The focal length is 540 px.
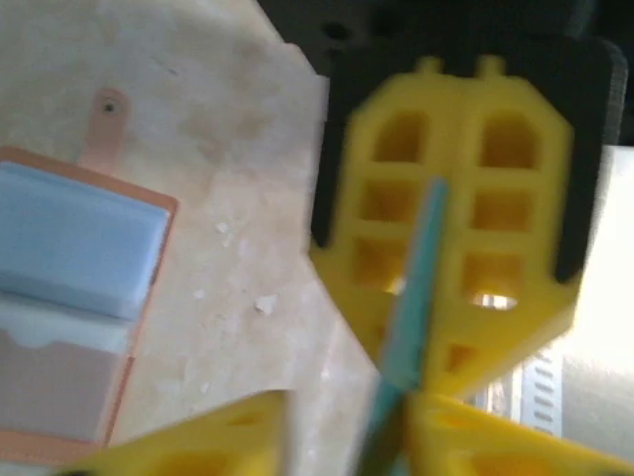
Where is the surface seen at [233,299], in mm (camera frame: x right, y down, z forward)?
(-52, 38, 339)

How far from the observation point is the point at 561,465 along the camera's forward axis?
66mm

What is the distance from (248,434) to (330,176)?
0.05m

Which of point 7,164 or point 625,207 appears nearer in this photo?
point 7,164

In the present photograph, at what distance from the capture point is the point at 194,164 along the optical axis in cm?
36.4

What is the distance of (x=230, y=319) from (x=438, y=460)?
0.27 metres

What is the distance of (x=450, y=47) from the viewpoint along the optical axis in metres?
0.10

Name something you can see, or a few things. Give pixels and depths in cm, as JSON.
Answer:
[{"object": "thin teal plastic card", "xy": [410, 286], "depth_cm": 9.0}]

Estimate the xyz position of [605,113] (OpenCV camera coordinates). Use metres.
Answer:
(0.046, -0.020, 0.083)

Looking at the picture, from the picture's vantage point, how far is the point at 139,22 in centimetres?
38.8

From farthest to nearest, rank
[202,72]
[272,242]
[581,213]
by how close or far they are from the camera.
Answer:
[202,72] > [272,242] > [581,213]

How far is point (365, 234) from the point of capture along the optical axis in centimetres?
10.3

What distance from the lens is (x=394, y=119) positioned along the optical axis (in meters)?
0.10

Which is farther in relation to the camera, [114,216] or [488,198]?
[114,216]

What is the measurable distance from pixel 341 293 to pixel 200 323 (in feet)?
0.77

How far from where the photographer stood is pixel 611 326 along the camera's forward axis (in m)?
0.47

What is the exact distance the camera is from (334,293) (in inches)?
4.17

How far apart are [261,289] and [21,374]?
0.454 feet
